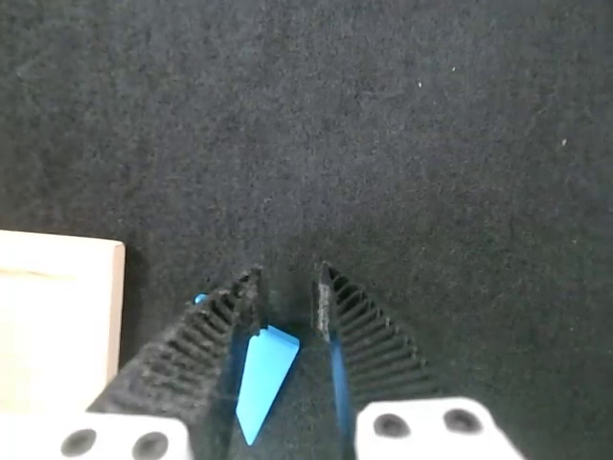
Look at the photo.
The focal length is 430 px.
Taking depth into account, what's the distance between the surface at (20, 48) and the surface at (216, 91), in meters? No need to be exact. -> ~0.06 meters
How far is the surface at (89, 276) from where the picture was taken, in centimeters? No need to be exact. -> ~13 centimeters
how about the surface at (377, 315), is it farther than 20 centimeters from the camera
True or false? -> false
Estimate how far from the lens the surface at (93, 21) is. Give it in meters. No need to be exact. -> ~0.13 meters
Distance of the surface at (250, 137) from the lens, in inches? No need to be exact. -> ~5 inches
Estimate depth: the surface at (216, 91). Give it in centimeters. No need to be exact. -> ~13 centimeters
